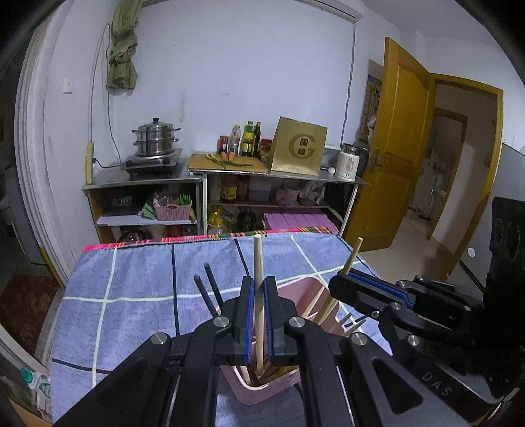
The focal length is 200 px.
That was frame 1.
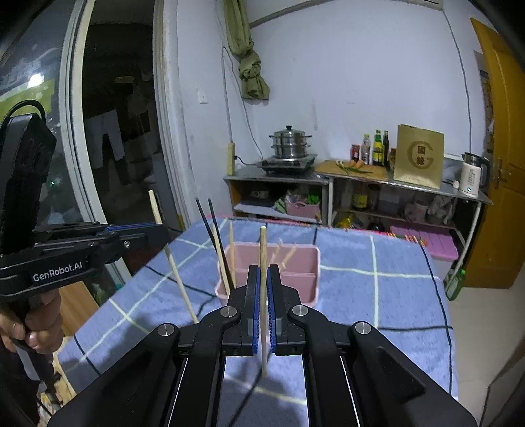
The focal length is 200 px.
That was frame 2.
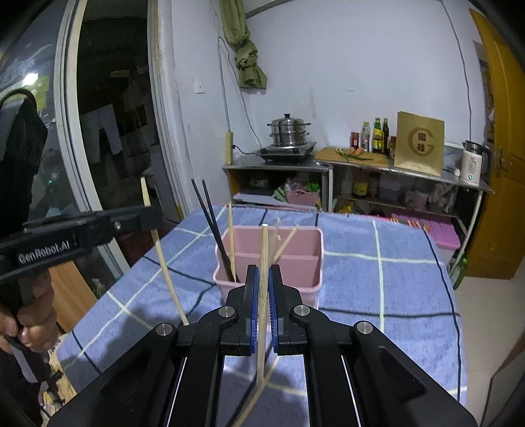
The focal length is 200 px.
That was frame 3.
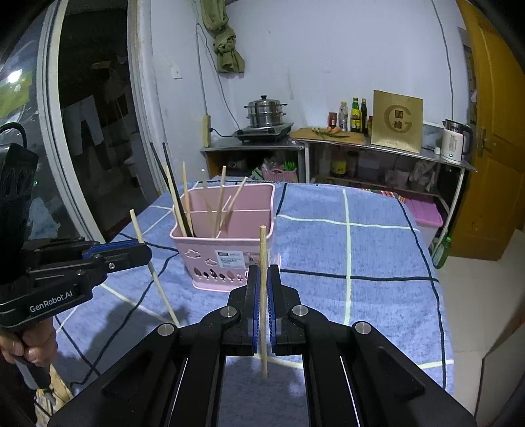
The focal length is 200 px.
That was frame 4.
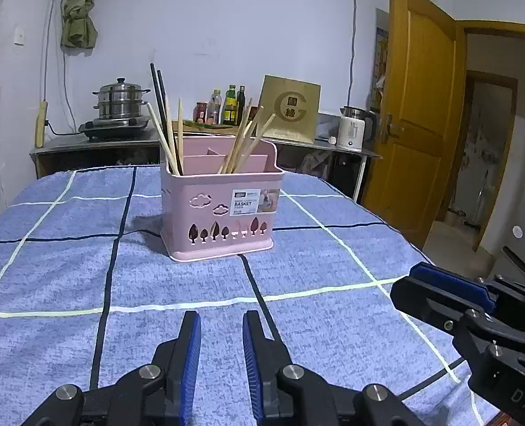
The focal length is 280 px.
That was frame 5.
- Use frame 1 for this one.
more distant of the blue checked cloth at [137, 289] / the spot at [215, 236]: the spot at [215, 236]
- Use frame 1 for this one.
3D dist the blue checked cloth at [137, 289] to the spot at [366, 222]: 168.9 cm
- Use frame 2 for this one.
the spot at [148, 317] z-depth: 35.1 cm
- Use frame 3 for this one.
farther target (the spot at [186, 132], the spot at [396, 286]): the spot at [186, 132]
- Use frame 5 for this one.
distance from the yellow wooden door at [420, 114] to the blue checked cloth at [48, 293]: 196.4 cm
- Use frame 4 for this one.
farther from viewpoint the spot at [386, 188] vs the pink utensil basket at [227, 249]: the spot at [386, 188]
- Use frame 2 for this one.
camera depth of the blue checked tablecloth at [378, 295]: 34.3 cm
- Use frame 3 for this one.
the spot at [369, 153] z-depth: 115.7 cm
